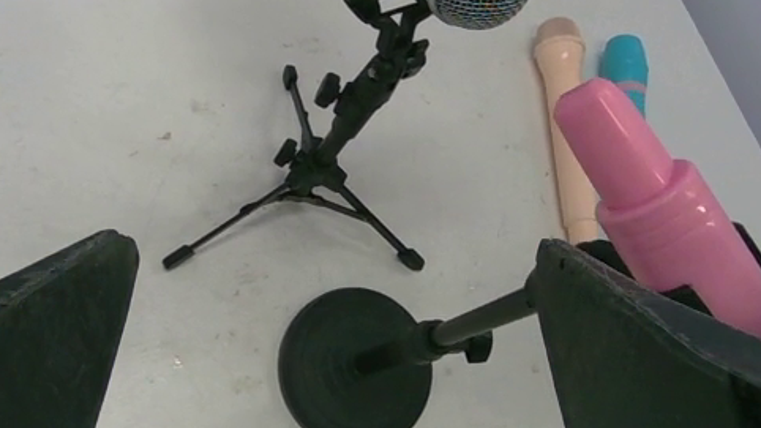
Along where the gripper points, the separation between its tips and the pink plastic toy microphone is 4 cm.
From the lens, the tripod at <310, 153> is about 48 cm away.
The lateral offset of the pink plastic toy microphone from the gripper fingertips is 10 cm right.
To be in line with the tripod at <310, 153>, the fingertips should slide 3 cm left.
